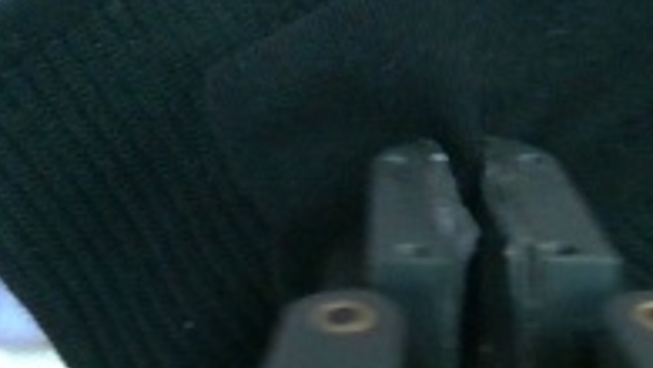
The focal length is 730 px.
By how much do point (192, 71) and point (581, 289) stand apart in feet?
0.200

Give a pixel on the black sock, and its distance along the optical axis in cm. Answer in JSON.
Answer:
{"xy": [473, 8], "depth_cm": 10.4}

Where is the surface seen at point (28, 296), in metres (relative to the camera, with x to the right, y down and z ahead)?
(-0.039, 0.015, 0.101)

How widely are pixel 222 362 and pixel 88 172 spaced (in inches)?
1.25

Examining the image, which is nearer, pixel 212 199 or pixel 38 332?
pixel 212 199

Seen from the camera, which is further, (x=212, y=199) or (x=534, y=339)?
(x=212, y=199)

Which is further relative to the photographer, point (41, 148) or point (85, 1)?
point (85, 1)

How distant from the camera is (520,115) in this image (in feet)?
0.352

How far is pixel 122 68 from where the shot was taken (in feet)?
0.339

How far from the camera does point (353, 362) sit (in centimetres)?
6.6

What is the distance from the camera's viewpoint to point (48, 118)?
101 mm

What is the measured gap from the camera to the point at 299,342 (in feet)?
0.225

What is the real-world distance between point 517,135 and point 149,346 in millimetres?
61

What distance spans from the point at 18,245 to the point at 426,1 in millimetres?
66

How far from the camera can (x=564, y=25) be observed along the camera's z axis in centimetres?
10.6

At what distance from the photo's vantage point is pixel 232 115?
103 mm

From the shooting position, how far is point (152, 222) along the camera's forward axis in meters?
0.104

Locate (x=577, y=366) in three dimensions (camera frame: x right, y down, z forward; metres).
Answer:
(0.027, 0.019, 0.075)
